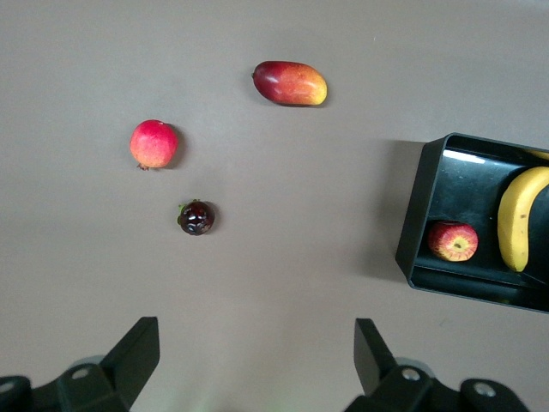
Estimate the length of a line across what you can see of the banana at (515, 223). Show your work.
Physical size ≈ 16.7 cm
Edges: (505, 263), (530, 169)
Size in pixels = √((530 - 505)² + (263 - 169)²) = 97 px
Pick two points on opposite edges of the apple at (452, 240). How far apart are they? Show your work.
Physical size ≈ 6.3 cm
Edges: (452, 222), (452, 261)
Size in pixels = 261 - 222 = 39 px
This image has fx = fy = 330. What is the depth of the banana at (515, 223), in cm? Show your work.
Distance from the camera = focal length × physical size / size in pixels = 330 × 16.7 / 97 = 56.8 cm
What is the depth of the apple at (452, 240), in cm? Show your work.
Distance from the camera = focal length × physical size / size in pixels = 330 × 6.3 / 39 = 53.3 cm
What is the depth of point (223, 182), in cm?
60.4
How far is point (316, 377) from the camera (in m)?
0.66
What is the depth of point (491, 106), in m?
0.56
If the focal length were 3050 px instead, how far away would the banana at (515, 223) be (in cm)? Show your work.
Distance from the camera = focal length × physical size / size in pixels = 3050 × 16.7 / 97 = 525.1 cm
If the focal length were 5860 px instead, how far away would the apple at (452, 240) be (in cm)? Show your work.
Distance from the camera = focal length × physical size / size in pixels = 5860 × 6.3 / 39 = 946.6 cm
